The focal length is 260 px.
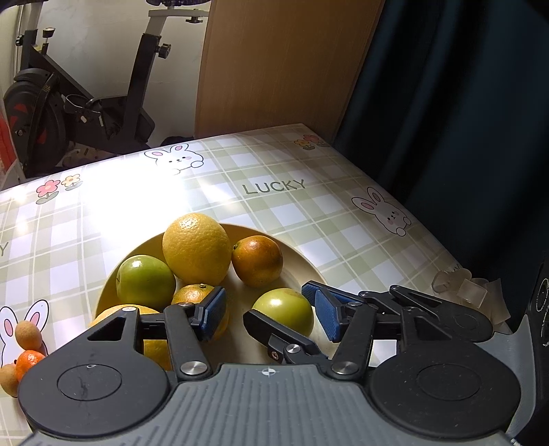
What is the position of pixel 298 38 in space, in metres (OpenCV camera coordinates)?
(0.055, -0.363, 0.382)

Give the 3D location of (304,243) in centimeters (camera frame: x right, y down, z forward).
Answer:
(4.0, 1.3, 28.5)

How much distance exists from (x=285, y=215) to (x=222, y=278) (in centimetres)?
13.4

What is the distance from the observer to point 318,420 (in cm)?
4.0

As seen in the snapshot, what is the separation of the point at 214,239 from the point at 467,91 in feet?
1.42

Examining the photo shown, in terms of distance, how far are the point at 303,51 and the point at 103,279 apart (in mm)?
492

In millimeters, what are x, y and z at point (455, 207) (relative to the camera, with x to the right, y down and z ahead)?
(304, -39, 336)

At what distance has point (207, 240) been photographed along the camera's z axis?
0.19 meters

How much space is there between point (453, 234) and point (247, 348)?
370 millimetres

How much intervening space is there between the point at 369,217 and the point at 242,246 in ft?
0.69

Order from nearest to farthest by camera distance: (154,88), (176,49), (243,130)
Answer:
(243,130) → (176,49) → (154,88)

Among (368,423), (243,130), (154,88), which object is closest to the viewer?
(368,423)

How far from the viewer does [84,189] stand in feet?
0.89

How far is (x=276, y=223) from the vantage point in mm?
297

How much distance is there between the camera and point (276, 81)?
0.45 meters

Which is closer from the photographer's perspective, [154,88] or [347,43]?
[347,43]

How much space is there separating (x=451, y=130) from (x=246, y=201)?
0.35 m

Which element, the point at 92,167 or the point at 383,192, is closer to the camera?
the point at 92,167

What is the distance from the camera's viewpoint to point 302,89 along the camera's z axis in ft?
1.53

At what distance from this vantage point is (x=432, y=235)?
354 millimetres

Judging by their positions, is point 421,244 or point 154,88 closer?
point 421,244

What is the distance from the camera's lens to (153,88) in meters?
0.99

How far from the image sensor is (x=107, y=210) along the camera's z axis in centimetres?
25.7
